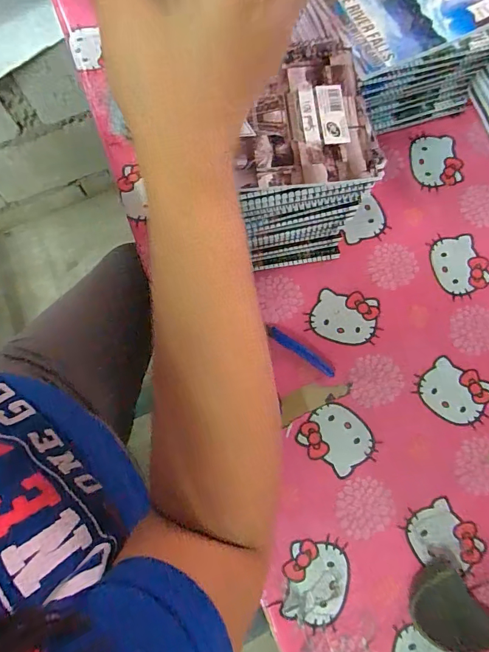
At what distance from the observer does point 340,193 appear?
1.261 feet

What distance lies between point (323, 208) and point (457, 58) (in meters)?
0.267

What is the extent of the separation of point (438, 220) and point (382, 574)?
1.440 feet

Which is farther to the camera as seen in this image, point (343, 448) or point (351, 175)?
point (343, 448)

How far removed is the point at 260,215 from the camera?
1.303ft

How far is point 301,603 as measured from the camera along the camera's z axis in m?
0.427

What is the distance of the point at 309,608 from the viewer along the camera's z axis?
42.7cm

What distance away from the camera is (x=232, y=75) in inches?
6.73

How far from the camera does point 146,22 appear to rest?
0.161m

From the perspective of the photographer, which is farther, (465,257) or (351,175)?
(465,257)

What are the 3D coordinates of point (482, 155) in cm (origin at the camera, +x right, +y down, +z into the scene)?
(32.9, -23.6, 55.5)

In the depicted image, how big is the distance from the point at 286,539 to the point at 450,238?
1.407ft

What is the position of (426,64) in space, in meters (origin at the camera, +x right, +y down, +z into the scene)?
(0.216, -0.309, 0.473)

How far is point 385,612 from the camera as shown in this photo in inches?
16.88

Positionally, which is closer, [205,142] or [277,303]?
[205,142]

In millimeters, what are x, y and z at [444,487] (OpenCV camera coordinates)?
(229, 184, 457)

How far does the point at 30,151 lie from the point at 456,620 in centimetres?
126.3

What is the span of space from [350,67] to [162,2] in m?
0.282

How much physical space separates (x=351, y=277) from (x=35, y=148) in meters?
0.954

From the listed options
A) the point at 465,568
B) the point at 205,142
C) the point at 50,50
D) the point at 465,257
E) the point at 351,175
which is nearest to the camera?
the point at 205,142

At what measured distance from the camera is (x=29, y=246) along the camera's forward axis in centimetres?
129.5

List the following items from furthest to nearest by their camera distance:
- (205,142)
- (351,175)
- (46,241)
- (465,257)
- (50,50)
(46,241), (50,50), (465,257), (351,175), (205,142)

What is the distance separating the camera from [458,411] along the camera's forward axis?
0.480m
